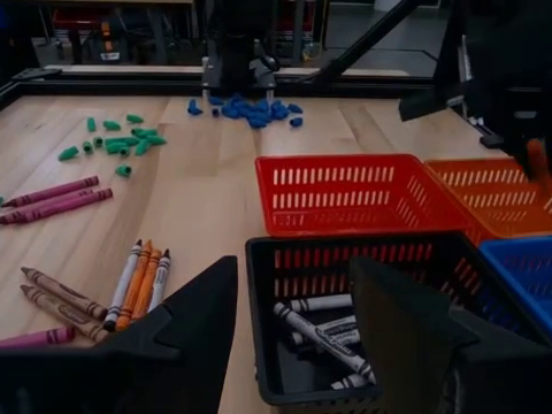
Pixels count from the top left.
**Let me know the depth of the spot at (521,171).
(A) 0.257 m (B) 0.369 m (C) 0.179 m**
B

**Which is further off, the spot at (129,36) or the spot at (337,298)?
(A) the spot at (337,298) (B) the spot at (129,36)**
B

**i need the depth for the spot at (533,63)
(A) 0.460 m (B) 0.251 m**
B

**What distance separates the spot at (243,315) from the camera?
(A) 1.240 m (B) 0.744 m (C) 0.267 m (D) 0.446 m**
C

